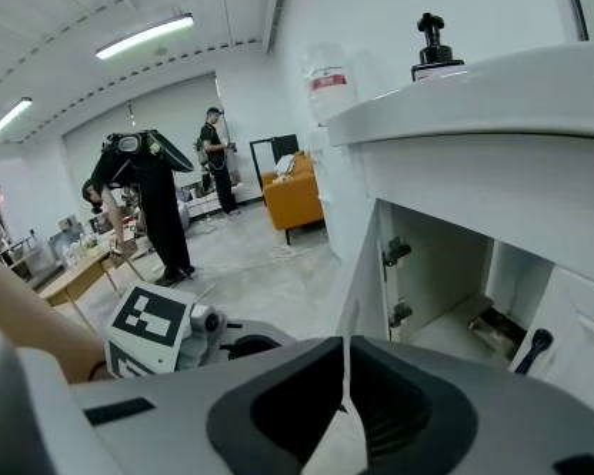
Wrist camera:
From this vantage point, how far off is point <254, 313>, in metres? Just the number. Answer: 1.206
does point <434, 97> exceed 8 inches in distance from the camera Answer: no
